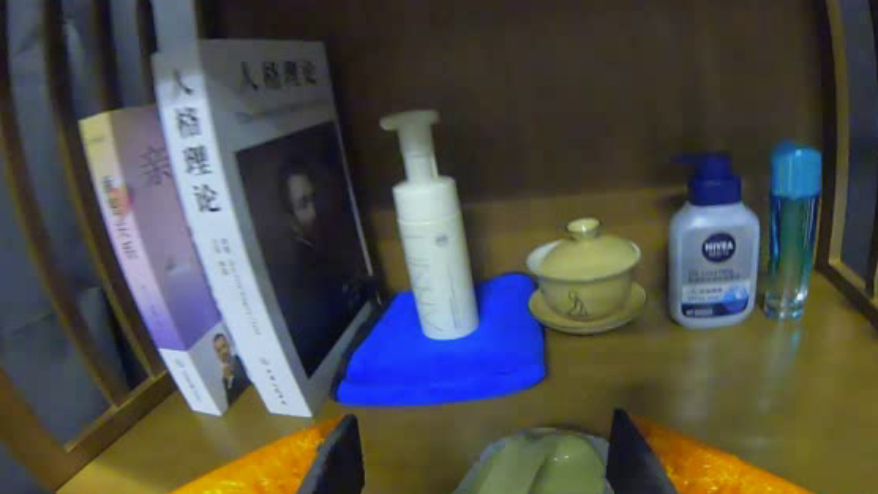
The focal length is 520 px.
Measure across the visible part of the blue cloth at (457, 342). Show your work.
Actual size ≈ 13.1 cm
Opposite edges: (350, 362), (541, 328)
Size in the image = √((541 - 350)² + (362 - 328)²) = 194 px
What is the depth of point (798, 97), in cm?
35.4
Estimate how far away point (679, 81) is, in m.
0.37
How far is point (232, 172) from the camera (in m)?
0.26
